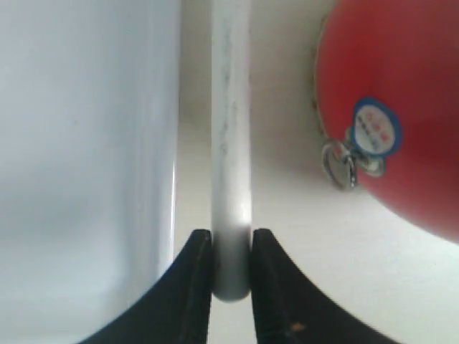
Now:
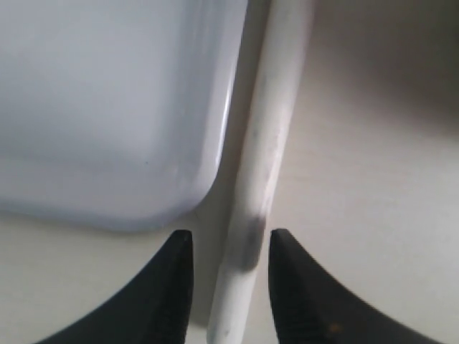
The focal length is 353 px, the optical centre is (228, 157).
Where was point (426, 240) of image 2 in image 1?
[344, 272]
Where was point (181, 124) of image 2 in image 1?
[144, 240]
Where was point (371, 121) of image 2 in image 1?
[282, 200]
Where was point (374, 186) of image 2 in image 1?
[298, 244]
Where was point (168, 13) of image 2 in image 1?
[118, 163]
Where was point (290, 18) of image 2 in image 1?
[208, 146]
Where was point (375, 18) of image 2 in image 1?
[264, 134]
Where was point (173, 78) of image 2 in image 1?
[131, 208]
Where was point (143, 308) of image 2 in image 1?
on the gripper
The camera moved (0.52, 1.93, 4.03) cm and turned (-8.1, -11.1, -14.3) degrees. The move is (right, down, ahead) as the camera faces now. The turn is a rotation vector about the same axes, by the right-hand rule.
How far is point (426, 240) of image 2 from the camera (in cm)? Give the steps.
Same point in image 1: (344, 272)
Lens distortion: small
With the camera's turn undone = (344, 272) rotated by (8.1, 11.1, 14.3) degrees = (390, 260)
Disparity in x = 390 - 426 = -36 px
Pixels from centre = 390 - 228 = 162 px
Depth = (focal length × move right - pixels from centre × move ahead) / disparity = (353 × 0.52 - 162 × 4.03) / (-36) = (183.56 - 652.86) / (-36) = -469.3 / (-36) = 13.0 cm
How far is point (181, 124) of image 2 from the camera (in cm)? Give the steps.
Same point in image 1: (144, 240)
Lens distortion: small
With the camera's turn undone = (144, 240) rotated by (8.1, 11.1, 14.3) degrees = (203, 174)
Disparity in y = 174 - 124 = 50 px
Pixels from centre = 174 - 157 = 17 px
Depth = (focal length × move down - pixels from centre × move ahead) / disparity = (353 × 1.93 - 17 × 4.03) / 50 = (681.29 - 68.51) / 50 = 612.78 / 50 = 12.3 cm
